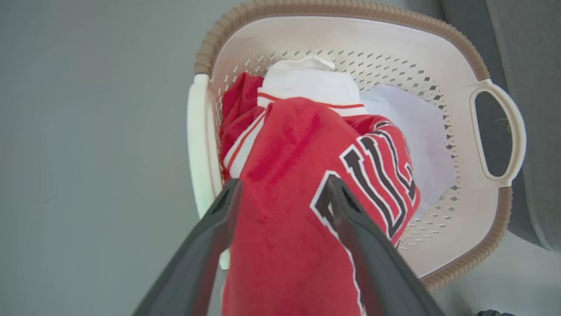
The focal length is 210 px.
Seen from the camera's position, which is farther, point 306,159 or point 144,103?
point 144,103

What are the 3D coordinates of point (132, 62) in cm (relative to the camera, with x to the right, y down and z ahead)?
(-18.7, -13.1, 26.3)

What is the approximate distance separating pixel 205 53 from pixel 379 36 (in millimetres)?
178

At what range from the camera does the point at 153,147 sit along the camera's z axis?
0.261 meters

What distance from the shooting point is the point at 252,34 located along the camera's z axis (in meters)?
0.171

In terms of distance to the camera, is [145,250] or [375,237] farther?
[145,250]

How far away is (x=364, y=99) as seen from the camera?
311 mm

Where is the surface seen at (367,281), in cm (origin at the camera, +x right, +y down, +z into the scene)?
(2.6, 3.5, 6.5)

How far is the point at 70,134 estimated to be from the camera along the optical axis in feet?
0.772

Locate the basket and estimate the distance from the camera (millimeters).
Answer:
[460, 211], 234 millimeters

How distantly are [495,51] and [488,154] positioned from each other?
20.4cm

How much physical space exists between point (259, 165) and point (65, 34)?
1.046 ft

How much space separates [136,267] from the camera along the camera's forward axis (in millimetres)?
243

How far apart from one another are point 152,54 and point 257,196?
27.3 cm

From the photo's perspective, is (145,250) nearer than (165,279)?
No

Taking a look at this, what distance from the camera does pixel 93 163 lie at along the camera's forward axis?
24.0cm

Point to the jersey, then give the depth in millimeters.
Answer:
[298, 144], 126 millimeters

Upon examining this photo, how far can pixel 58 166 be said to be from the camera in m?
0.229

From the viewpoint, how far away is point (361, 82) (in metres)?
0.294
